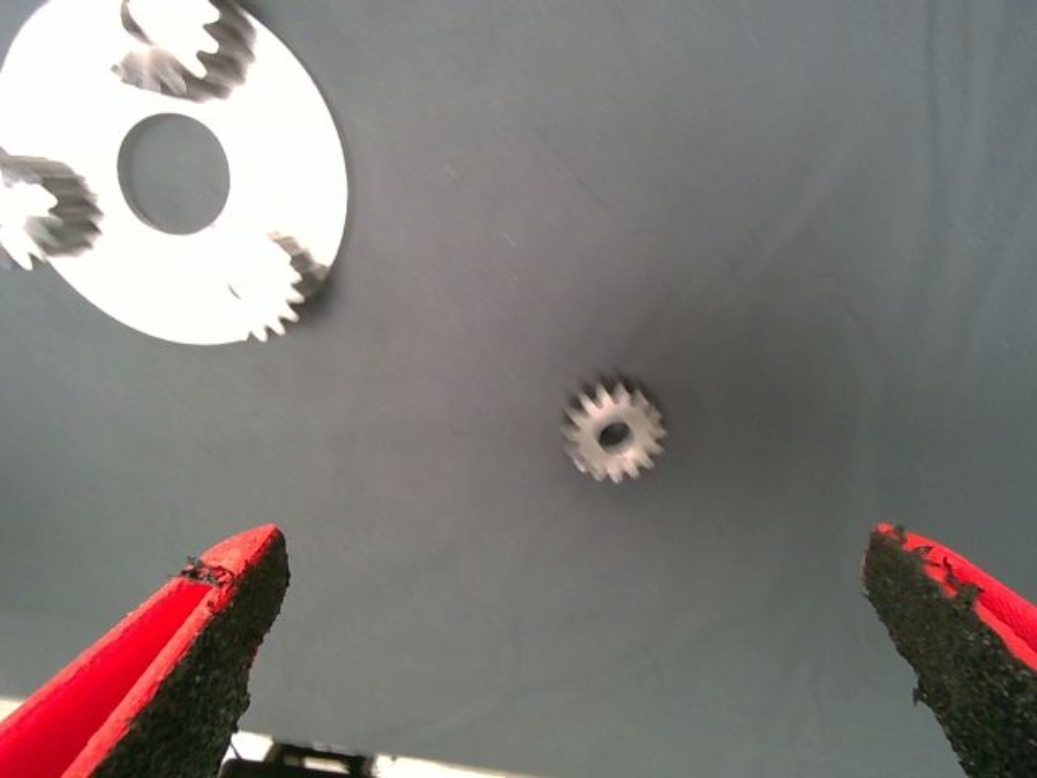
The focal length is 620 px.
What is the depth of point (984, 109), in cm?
24.8
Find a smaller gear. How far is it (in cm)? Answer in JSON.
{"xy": [613, 430], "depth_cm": 26.4}
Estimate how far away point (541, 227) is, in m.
0.257
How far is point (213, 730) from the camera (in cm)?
7.4
